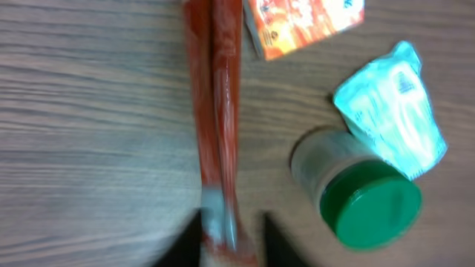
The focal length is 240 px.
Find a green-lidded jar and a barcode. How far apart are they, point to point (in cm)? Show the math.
Green-lidded jar: at (367, 199), depth ~ 15.6 cm
Barcode: at (406, 86), depth ~ 20.1 cm
Offset across the image ~ 10.1 cm
Depth offset = 20.1 - 15.6 = 4.5 cm
Straight-line distance = sqrt(offset across the image**2 + depth offset**2) = sqrt(10.1**2 + 4.5**2) = 11.1 cm
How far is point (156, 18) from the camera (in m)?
0.163
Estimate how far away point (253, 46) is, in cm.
18.3
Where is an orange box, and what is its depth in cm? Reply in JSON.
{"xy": [289, 23], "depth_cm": 15.5}
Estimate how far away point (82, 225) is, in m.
0.223
